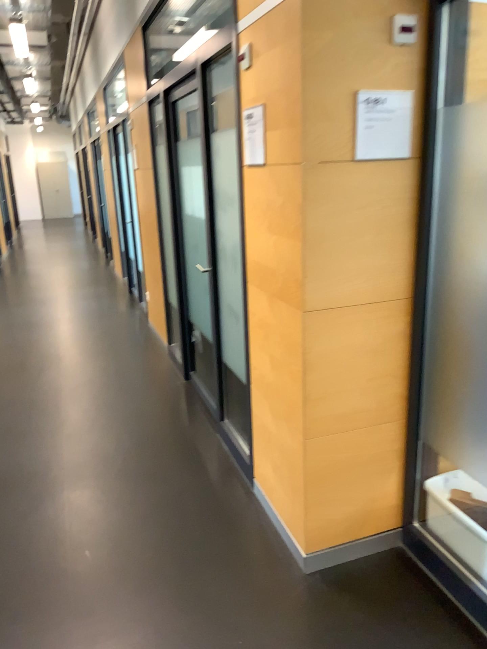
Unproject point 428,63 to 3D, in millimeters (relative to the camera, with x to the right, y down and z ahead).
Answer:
(611, -834, 1769)

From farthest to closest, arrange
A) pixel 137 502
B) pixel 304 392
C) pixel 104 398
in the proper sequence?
pixel 104 398
pixel 137 502
pixel 304 392

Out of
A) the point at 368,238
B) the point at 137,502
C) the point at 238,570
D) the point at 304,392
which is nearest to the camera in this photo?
the point at 368,238

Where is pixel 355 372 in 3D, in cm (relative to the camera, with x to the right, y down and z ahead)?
(42, 20, 199)

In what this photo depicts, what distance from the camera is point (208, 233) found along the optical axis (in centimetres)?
314

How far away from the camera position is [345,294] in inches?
74.3

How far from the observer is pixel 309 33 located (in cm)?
165

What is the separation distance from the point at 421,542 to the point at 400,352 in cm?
80

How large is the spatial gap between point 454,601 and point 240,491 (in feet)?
3.50

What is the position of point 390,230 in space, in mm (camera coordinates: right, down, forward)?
(518, -303, 1884)

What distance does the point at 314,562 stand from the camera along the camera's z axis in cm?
217

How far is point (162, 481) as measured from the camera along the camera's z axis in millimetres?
2783

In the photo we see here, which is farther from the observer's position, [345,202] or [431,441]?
[431,441]

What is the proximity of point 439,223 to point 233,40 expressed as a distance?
1204 mm

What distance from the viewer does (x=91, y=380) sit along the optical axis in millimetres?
4105

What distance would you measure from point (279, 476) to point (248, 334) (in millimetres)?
656

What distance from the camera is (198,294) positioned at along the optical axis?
3697mm

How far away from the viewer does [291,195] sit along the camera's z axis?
1865 millimetres

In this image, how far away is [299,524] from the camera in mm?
2211

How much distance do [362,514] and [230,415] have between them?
1.21 metres

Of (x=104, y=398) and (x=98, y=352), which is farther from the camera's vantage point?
(x=98, y=352)

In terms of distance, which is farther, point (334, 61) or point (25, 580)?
point (25, 580)

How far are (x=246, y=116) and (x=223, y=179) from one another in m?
0.61
